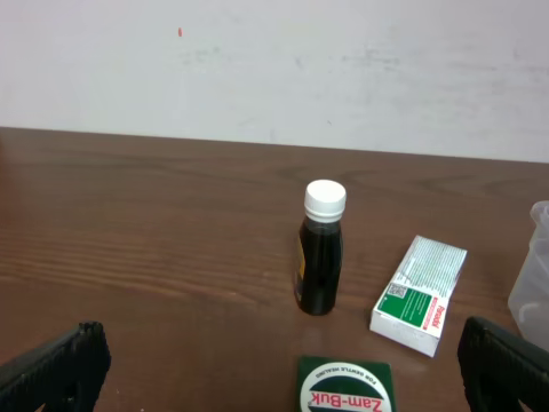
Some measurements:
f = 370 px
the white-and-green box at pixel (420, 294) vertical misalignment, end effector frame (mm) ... down: 122
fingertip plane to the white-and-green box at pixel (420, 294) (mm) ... 165
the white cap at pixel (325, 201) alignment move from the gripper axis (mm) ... right: 36 / down: 40
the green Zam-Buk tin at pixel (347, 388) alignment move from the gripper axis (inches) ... right: 1.8 / down: 5.3
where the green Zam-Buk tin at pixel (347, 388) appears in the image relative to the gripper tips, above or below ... below
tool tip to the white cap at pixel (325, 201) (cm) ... 17.5
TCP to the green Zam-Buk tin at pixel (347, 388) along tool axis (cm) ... 8.9
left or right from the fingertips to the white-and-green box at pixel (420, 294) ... right
